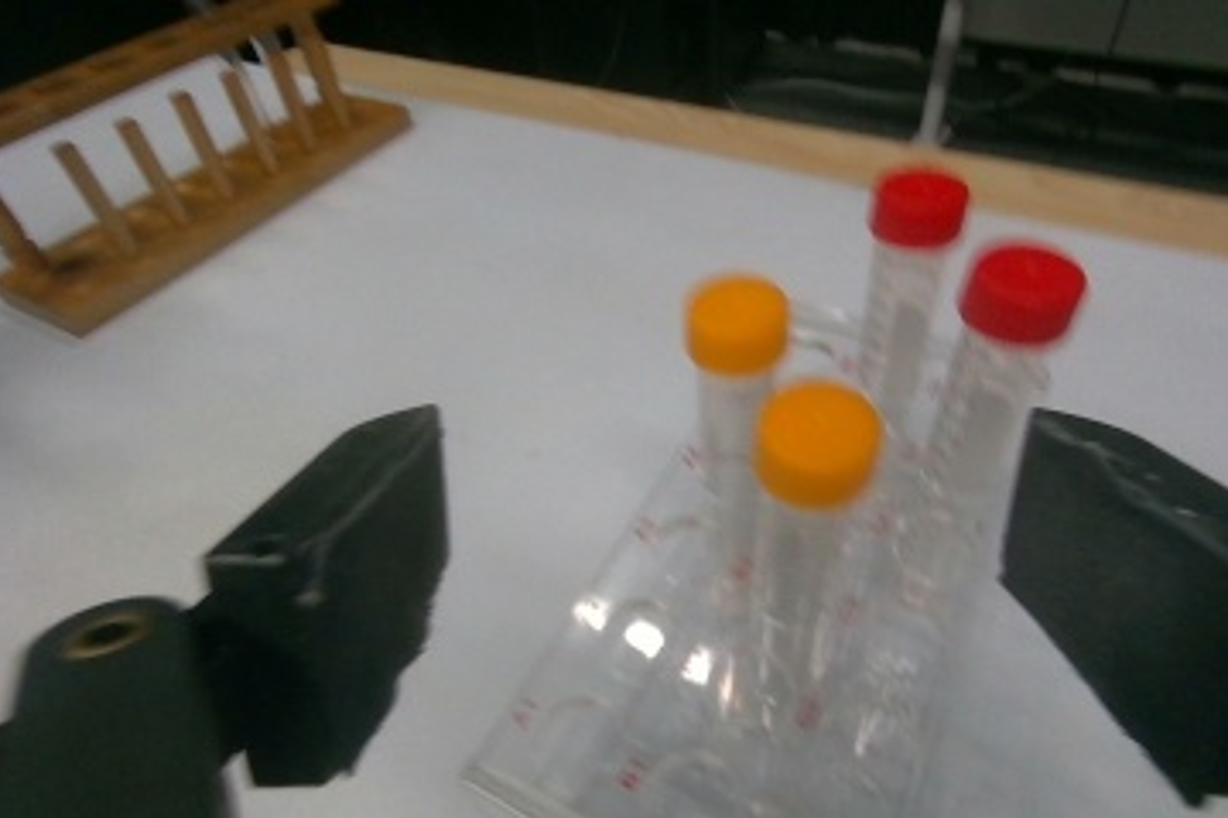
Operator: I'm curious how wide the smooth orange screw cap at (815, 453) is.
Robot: 1.9 cm.
